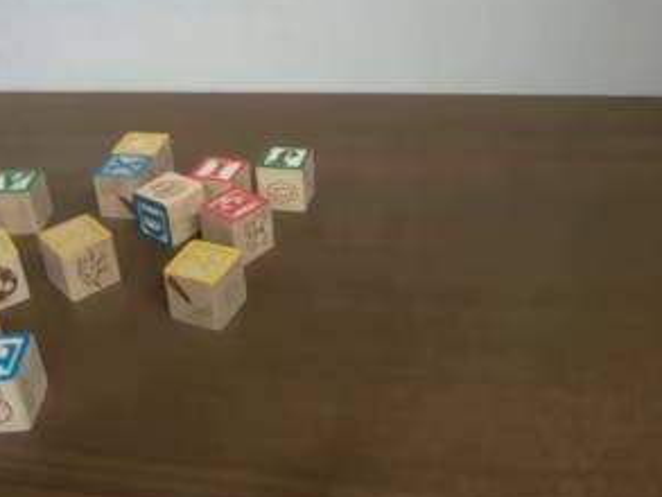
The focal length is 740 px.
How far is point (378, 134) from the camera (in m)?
0.56
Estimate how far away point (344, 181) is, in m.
0.50
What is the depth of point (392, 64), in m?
0.62
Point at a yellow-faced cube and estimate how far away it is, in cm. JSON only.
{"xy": [80, 256], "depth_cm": 38.6}
